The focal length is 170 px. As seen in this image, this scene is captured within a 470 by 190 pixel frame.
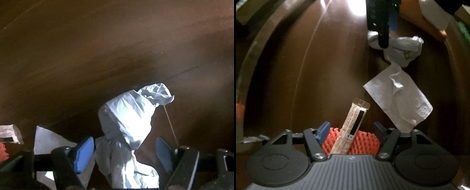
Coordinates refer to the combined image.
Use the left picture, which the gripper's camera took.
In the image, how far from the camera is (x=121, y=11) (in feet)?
0.516

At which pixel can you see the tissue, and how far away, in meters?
(47, 141), 0.194 meters

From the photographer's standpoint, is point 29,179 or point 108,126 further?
point 108,126

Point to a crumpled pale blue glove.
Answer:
(126, 127)

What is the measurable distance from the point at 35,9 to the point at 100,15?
7.6cm

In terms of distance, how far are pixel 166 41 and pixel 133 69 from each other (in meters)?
0.043

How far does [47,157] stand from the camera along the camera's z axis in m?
0.086

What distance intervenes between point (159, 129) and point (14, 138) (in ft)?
0.593

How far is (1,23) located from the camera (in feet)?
0.546

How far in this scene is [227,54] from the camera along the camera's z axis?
0.157m

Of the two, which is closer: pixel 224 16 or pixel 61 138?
pixel 224 16

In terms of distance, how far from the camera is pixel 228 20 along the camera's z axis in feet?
0.489

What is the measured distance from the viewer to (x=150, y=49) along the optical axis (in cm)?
16.3

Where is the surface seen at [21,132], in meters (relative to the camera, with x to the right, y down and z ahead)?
(-0.122, 0.047, 0.192)

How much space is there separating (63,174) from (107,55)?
12.4cm

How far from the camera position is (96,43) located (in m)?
0.165

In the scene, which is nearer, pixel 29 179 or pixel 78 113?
pixel 29 179

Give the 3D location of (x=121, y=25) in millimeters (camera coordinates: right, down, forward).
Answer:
(4, -68, 160)

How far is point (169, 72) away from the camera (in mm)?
165
